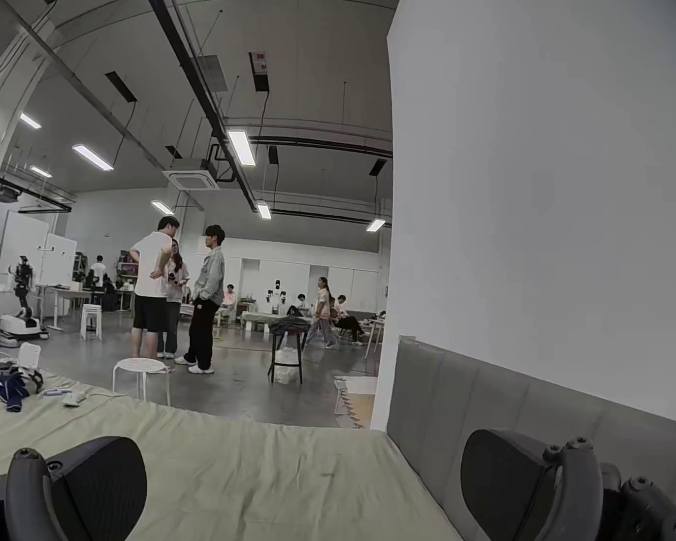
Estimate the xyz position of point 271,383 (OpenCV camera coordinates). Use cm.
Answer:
(-75.1, 128.8, 296.2)

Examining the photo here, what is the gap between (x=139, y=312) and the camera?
2487 millimetres

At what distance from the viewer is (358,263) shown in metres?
9.325

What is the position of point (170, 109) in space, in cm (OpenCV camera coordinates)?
(-397.3, -416.4, 541.4)

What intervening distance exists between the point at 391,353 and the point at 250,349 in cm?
408.8

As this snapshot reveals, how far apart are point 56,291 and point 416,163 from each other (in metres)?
5.444

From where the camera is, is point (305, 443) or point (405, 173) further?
point (405, 173)

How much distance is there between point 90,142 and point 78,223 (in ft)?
13.368

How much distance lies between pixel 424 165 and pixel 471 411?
1.014m

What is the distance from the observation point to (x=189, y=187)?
565.2 centimetres

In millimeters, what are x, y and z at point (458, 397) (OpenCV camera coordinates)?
(296, 292, 587)

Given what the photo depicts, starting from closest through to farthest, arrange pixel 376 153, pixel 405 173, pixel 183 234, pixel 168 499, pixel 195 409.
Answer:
pixel 168 499 < pixel 405 173 < pixel 195 409 < pixel 376 153 < pixel 183 234

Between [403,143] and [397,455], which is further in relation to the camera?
[403,143]

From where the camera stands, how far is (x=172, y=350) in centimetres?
314.7

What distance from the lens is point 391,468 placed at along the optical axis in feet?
2.296

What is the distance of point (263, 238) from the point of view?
29.699ft

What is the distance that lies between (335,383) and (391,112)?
585.0cm

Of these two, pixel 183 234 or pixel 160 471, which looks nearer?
pixel 160 471

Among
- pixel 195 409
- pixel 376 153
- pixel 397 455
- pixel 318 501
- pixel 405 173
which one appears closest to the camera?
pixel 318 501

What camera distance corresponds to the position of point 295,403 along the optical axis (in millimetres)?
2406

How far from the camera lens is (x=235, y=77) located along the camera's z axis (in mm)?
4786

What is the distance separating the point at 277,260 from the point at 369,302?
3.291 metres

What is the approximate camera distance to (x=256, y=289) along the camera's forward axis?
877.9 centimetres
